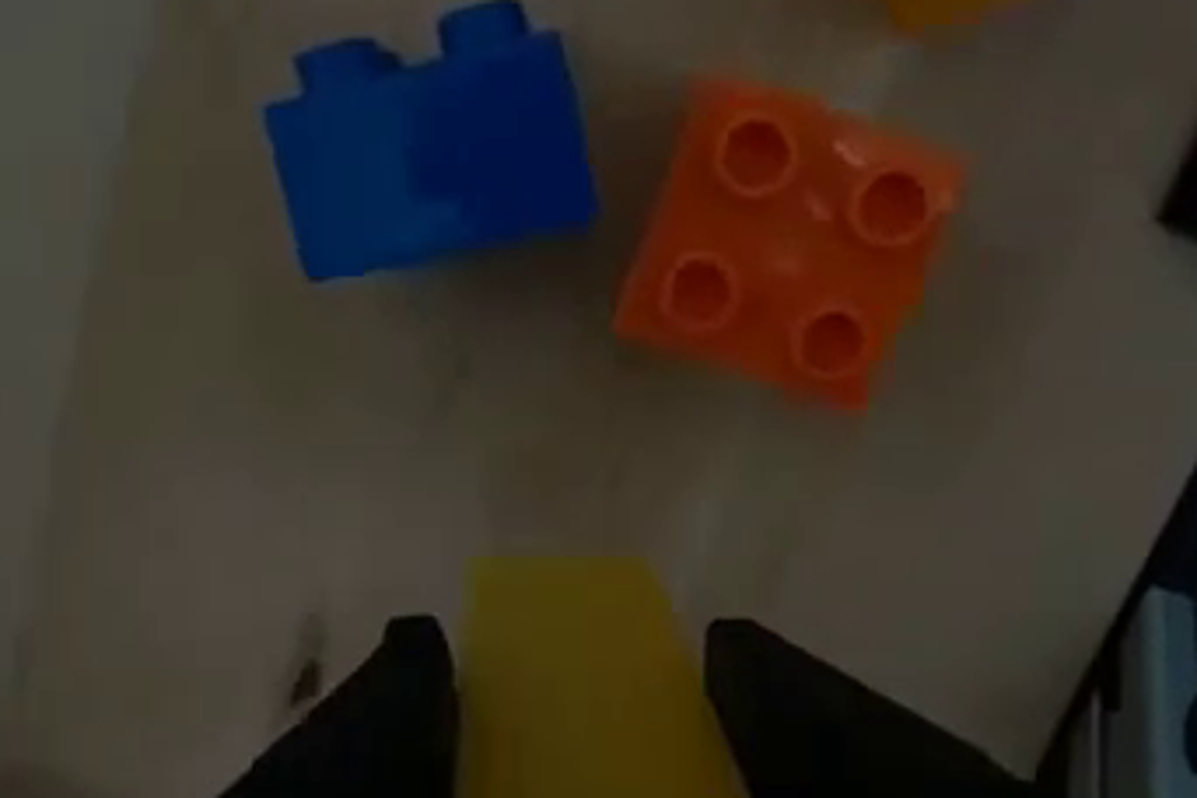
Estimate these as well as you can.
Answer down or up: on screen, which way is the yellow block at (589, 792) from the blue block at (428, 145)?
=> down
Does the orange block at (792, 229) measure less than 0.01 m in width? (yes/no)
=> no
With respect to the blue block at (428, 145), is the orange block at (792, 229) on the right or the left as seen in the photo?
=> right
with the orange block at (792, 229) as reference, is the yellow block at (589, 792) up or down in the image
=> down
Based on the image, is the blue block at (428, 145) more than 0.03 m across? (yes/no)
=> no
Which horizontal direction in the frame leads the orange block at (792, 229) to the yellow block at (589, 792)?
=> left
